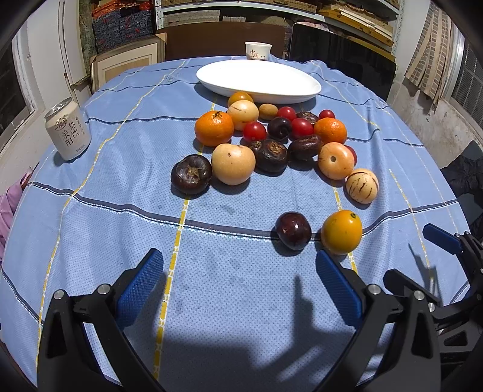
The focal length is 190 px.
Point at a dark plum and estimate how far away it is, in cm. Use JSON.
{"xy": [293, 230], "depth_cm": 13.3}
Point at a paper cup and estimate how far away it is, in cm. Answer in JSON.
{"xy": [258, 51], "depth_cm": 36.5}
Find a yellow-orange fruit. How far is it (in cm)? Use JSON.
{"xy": [340, 232], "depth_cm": 12.6}
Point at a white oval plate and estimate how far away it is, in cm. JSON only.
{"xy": [260, 75], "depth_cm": 37.5}
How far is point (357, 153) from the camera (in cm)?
23.5
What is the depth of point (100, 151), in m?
0.207
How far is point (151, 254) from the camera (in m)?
0.095
